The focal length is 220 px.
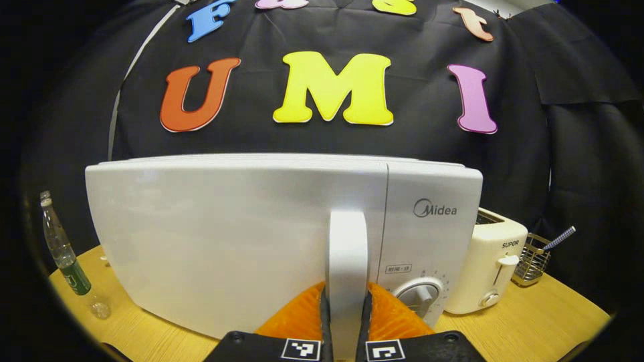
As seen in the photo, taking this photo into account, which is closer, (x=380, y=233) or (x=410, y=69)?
(x=380, y=233)

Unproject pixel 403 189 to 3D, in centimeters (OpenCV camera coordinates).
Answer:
(5.0, 0.6, 12.4)

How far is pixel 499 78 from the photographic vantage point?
0.509 meters

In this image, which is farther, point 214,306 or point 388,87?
point 388,87

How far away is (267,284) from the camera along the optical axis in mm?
142

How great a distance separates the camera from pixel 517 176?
517 mm

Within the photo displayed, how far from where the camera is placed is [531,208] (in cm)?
51.3

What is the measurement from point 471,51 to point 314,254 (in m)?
0.927

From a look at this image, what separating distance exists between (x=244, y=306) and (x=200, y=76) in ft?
2.538

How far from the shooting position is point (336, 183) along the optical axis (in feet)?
0.418

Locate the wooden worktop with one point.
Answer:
(547, 318)

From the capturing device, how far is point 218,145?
0.588 meters

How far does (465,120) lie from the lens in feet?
1.711

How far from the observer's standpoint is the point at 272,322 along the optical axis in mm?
86

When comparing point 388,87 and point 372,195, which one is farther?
point 388,87

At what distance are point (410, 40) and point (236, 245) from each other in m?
0.815

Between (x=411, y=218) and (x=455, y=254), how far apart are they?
5.4cm

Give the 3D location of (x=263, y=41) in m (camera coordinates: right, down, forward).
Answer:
(-0.221, -0.541, 0.564)
